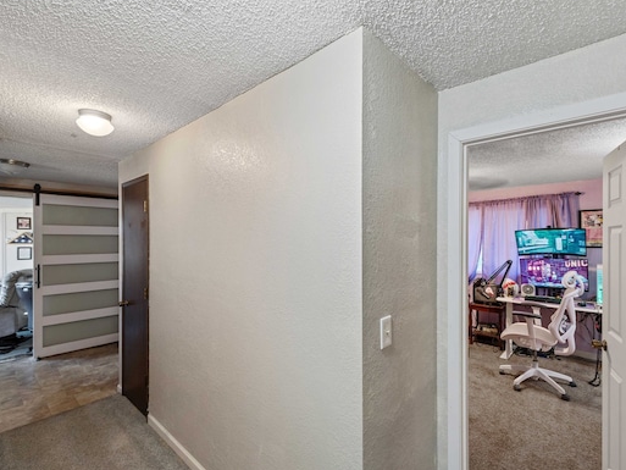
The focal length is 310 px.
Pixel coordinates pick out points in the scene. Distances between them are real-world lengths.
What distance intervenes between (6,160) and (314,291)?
352 centimetres

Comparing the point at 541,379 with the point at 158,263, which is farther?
the point at 541,379

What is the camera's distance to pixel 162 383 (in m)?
2.39

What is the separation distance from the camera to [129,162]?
2.93 metres

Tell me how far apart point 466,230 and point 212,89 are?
1507mm

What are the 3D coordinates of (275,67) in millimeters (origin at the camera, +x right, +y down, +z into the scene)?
(-167, -758, 1410)

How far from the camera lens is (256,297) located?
1554mm

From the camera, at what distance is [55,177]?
397 centimetres

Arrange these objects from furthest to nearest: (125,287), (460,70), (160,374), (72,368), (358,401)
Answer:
(72,368) > (125,287) > (160,374) > (460,70) > (358,401)

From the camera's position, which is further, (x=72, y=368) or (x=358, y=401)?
(x=72, y=368)

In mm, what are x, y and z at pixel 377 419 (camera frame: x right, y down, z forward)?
(251, 707, 1166)

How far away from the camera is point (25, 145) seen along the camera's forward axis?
8.65 ft

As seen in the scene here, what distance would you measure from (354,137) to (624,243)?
1.56m

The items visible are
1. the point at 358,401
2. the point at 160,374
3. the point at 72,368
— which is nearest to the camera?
the point at 358,401

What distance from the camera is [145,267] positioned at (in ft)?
8.67

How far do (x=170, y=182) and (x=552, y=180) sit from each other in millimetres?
4333

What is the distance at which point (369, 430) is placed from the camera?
1.13m

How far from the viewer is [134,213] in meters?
2.83

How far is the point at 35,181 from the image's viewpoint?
13.4 feet

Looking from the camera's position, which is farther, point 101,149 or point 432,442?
point 101,149

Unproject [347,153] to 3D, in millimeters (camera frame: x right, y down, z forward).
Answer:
(132, -307, 1153)

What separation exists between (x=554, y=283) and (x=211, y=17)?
4871 mm

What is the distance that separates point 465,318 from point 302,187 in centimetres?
106
